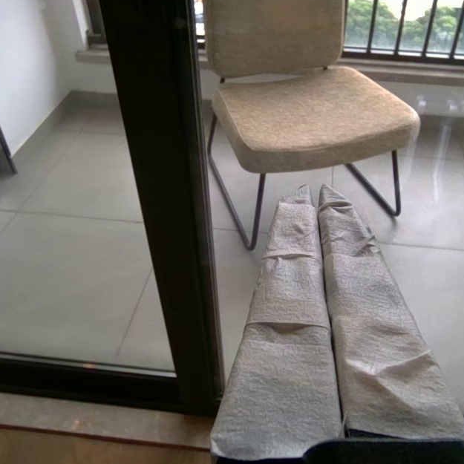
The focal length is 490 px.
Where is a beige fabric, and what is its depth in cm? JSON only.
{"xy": [321, 119], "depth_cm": 160.3}
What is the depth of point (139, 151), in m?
0.727
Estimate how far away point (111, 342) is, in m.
1.450
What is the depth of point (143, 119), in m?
0.695
